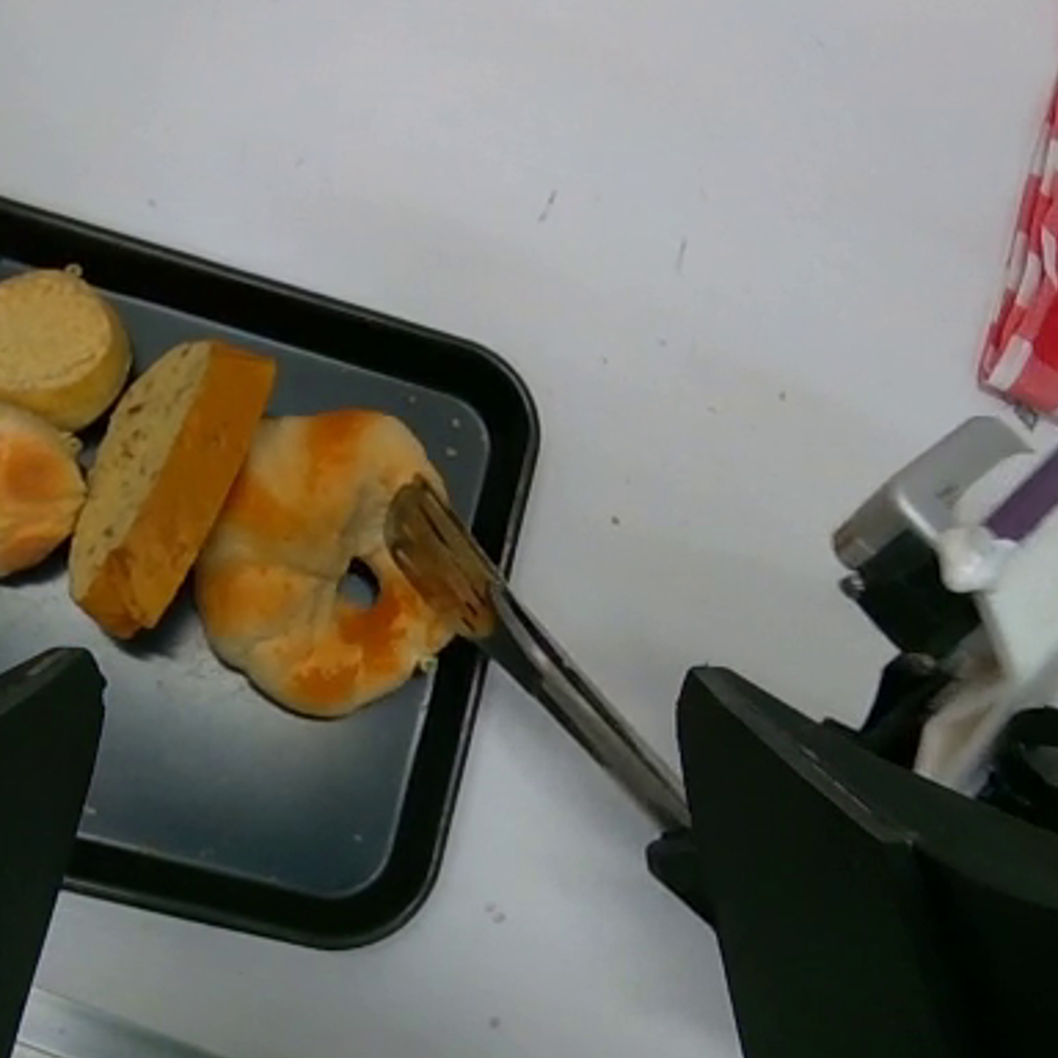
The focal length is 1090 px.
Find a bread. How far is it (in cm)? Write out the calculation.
Position in the image: (177, 478)
Edges: (91, 616), (227, 343)
Size in the image = sqrt((227 - 91)^2 + (616 - 343)^2) = 305 px
True size ≈ 10.3 cm
Distance from the camera = focal length * true size / size in the image = 1090 * 10.3 / 305 = 36.8 cm
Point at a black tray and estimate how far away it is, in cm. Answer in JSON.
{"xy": [373, 822], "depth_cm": 41.5}
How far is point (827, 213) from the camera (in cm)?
50.2
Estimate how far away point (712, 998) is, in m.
0.426
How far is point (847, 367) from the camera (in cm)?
48.9
